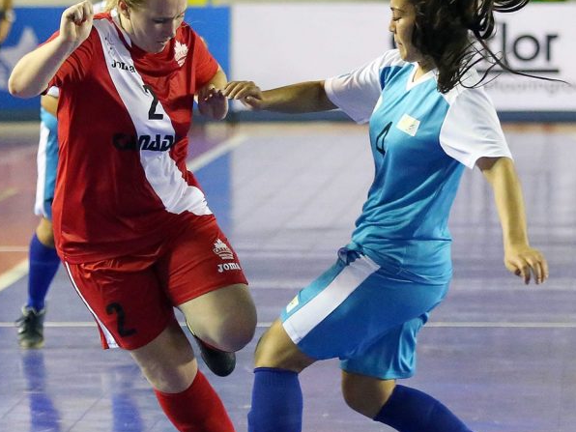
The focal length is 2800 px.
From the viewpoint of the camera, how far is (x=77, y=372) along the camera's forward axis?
1271 centimetres

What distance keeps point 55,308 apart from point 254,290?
4.27 ft

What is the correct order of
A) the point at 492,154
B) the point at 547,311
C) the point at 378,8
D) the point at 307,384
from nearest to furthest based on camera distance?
the point at 492,154
the point at 307,384
the point at 547,311
the point at 378,8

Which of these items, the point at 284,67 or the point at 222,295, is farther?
the point at 284,67

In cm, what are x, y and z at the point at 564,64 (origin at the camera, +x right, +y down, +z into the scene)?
(305, -167, 3095)

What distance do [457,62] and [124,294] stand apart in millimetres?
1439

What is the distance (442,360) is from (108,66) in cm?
461

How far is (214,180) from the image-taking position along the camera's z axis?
23743 millimetres

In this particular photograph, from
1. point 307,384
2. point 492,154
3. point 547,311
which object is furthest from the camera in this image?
point 547,311

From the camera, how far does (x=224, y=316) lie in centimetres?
879

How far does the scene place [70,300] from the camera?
51.5ft

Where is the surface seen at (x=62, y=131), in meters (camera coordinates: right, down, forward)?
(-0.71, -0.27, 8.85)

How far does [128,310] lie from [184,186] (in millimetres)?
552

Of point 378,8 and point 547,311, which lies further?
point 378,8

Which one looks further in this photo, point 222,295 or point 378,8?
point 378,8

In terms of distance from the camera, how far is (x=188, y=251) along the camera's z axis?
890 cm

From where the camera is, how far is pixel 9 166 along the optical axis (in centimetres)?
2599

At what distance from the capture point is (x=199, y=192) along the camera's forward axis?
9.33 m

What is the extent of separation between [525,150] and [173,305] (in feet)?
60.2

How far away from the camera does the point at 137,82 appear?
879 centimetres

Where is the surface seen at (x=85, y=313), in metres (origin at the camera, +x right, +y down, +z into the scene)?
(-1.09, 0.52, 15.03)

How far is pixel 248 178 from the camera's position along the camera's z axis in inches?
947

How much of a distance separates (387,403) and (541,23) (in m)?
22.6
